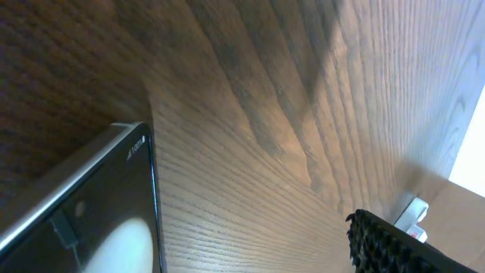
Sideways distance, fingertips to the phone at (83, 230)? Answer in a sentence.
The left-right offset of the phone at (83, 230) with respect to the end effector is 3.8 centimeters to the left.
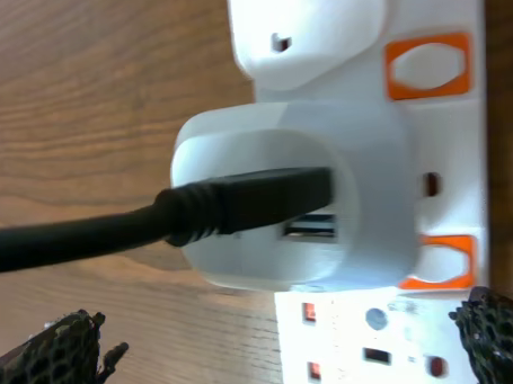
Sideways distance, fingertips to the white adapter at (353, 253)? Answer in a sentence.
The left-right offset of the white adapter at (353, 253) with respect to the end effector is 1.9 centimeters to the right.
